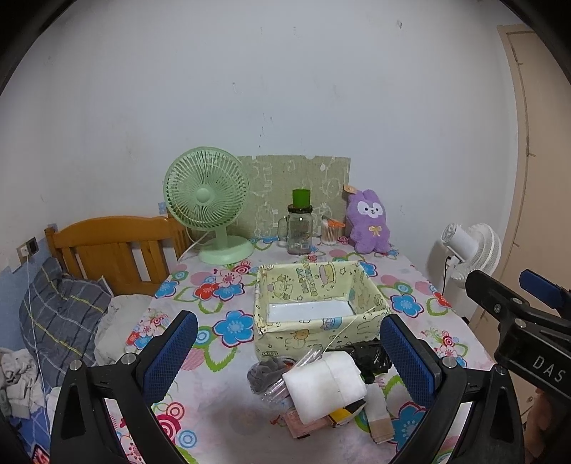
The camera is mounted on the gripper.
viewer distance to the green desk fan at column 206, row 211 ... 49 cm
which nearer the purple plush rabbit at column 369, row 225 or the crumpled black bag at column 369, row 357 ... the crumpled black bag
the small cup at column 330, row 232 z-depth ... 69 cm
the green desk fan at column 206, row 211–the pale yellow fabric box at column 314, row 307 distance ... 33 cm
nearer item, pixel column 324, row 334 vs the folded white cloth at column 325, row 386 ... the folded white cloth at column 325, row 386
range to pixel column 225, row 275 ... 55 cm
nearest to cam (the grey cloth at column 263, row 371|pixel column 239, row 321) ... the grey cloth at column 263, row 371
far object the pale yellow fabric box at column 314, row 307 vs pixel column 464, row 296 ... pixel column 464, row 296
